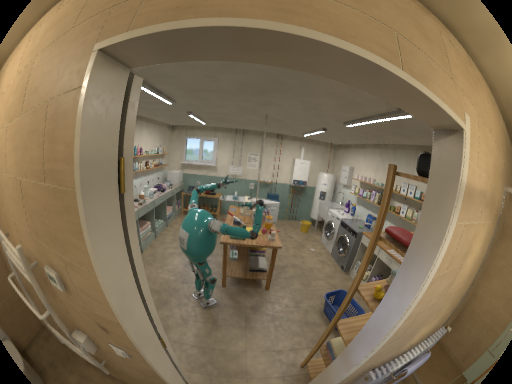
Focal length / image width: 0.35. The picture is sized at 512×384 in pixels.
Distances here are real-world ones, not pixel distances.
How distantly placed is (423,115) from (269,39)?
444mm

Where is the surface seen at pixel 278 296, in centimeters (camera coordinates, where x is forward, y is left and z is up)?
(219.6, -31.7, -147.0)

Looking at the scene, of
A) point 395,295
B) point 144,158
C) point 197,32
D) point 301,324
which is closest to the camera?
point 197,32

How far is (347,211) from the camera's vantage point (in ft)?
11.789

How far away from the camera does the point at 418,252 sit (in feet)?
1.268

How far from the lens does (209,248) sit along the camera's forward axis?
5.263 feet

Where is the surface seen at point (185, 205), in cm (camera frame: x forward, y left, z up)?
(499.4, 209.3, -40.1)

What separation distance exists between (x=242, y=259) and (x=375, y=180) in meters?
2.807

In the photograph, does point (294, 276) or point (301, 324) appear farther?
point (294, 276)

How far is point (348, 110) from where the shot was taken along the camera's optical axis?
153.7cm

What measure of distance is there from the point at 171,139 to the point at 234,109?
3.053 metres

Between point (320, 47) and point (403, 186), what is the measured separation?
9.361 ft

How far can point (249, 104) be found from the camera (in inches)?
78.91

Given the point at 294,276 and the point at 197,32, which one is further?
the point at 294,276

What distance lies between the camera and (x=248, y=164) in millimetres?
4818

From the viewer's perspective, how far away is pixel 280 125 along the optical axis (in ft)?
10.814

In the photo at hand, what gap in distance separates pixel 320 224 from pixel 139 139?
17.317ft

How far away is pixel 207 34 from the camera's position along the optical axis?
19.5 centimetres

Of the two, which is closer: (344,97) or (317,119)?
(344,97)

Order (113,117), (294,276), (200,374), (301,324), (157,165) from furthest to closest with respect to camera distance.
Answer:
1. (157,165)
2. (294,276)
3. (301,324)
4. (200,374)
5. (113,117)

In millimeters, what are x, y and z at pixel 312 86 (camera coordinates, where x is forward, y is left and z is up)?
(1171, -440, 822)

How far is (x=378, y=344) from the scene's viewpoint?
40.4 centimetres

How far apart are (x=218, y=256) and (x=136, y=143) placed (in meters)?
2.721
